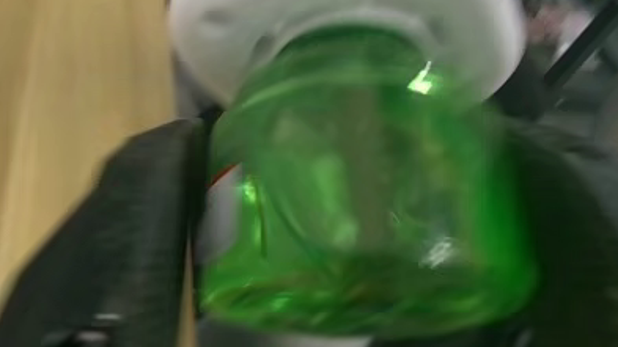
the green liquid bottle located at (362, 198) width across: 4 centimetres
